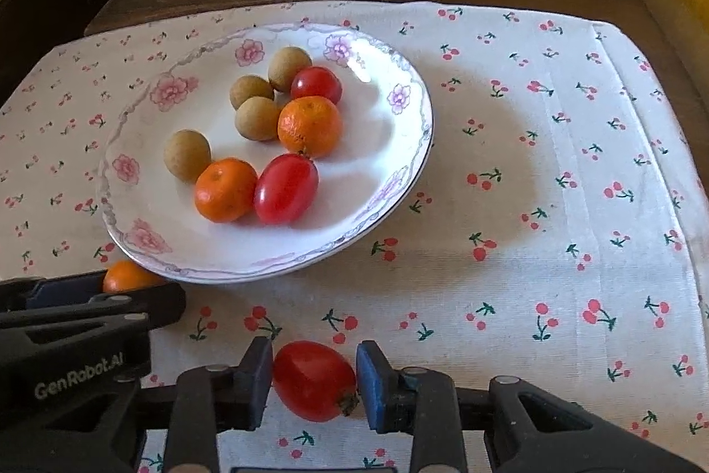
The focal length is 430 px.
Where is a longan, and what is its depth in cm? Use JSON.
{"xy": [187, 151], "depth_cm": 21.7}
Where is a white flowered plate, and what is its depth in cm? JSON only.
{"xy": [377, 161], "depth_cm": 21.4}
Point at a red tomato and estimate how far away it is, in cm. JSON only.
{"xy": [314, 381], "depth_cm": 12.9}
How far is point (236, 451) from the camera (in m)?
0.170
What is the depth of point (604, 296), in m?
0.168
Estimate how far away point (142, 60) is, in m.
0.319
